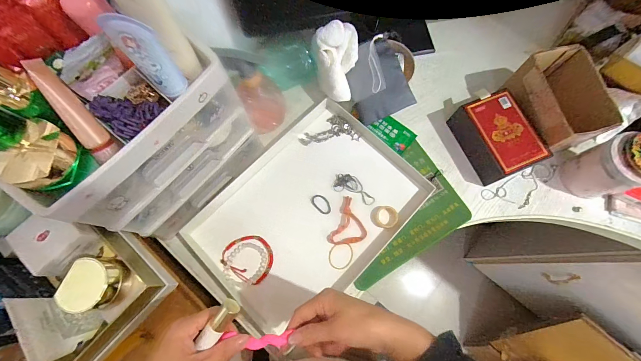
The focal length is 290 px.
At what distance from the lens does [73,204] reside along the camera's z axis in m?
0.28

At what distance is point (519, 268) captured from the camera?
1.01 metres

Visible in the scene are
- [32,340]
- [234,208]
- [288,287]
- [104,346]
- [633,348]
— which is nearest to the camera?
[32,340]

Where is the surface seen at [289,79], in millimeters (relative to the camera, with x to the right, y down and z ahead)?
(-60, -193, 557)

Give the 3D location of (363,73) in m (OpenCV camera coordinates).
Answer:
(0.073, -0.183, 0.497)

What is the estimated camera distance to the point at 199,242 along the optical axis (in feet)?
1.59

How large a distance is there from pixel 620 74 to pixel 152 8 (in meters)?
0.72

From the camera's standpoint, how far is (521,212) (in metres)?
0.50

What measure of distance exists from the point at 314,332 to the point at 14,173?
0.32m

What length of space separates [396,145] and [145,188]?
1.330 feet

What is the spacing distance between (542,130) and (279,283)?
0.48m

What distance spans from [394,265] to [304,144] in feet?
0.85

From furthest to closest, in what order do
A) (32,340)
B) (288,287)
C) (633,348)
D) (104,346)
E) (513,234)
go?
(513,234)
(633,348)
(288,287)
(104,346)
(32,340)

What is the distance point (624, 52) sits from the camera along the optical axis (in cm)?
50.2

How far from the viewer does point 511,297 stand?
1054 mm

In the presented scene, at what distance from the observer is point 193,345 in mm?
287

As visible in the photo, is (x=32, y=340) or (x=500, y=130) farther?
(x=500, y=130)

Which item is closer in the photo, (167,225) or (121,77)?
(121,77)

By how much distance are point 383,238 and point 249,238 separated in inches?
8.75

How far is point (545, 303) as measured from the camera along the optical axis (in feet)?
3.07

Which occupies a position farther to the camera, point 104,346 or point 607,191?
point 607,191

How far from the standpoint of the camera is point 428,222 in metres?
0.50

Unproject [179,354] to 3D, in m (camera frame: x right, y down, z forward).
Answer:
(-0.133, 0.164, 0.274)
